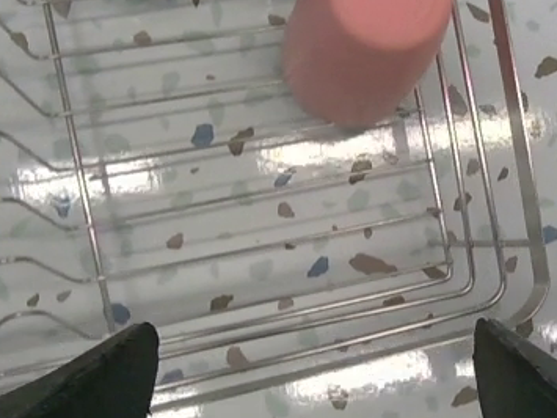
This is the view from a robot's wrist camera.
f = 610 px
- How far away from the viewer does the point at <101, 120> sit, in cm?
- 36.7 centimetres.
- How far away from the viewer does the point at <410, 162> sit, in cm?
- 37.3 centimetres.
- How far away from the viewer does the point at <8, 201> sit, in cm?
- 36.4 centimetres.
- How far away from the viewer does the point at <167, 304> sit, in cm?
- 36.6 centimetres.
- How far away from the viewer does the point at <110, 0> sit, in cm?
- 36.9 centimetres.
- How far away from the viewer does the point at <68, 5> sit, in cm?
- 36.8 centimetres.
